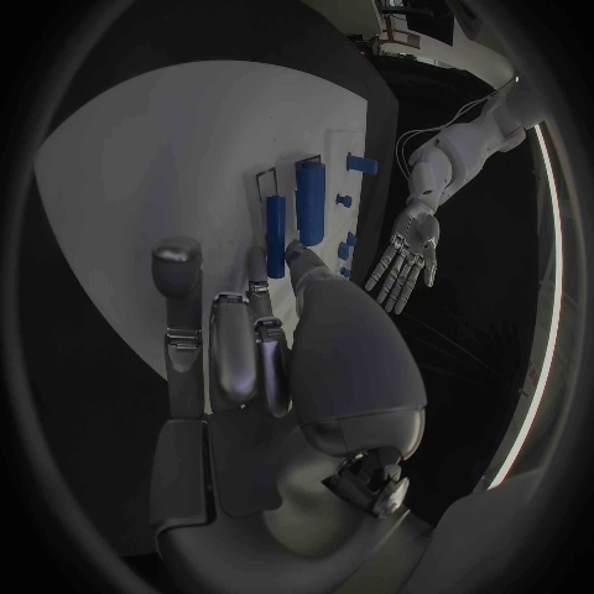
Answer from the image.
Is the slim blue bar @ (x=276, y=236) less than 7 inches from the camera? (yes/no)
Yes.
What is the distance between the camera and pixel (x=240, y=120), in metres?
The depth is 0.089 metres.
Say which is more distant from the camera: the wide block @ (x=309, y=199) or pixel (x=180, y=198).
The farther one is the wide block @ (x=309, y=199).
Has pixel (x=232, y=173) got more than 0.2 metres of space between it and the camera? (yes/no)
No.
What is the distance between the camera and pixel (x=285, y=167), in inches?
Close to 4.7 inches.
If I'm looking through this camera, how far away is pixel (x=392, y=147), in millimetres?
It's roughly 456 millimetres from the lens.
